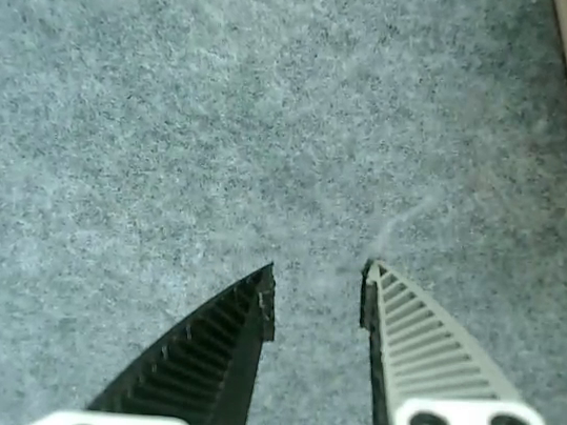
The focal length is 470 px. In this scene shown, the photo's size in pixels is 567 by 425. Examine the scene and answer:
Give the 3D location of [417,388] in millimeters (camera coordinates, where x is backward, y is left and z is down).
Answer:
(-82, -23, 30)

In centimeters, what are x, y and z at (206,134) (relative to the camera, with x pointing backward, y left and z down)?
(-15.9, 2.6, -2.6)

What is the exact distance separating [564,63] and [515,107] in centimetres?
2.0

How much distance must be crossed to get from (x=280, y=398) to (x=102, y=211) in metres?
0.089

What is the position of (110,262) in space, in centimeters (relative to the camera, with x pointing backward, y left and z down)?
(-16.6, 5.9, 1.7)

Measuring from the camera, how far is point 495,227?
15.6 centimetres

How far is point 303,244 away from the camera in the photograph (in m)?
0.160

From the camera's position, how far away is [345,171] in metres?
0.157

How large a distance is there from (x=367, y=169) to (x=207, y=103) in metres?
0.057

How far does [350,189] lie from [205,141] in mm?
51

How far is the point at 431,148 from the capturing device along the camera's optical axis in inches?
6.07

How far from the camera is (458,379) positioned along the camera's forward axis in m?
0.083

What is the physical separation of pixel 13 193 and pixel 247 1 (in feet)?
0.335

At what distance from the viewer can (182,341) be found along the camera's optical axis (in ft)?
0.322

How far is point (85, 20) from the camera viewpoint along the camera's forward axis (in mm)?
158

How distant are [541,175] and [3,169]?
0.590ft

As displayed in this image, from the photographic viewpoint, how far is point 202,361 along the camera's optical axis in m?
0.093

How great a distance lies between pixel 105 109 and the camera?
161 mm
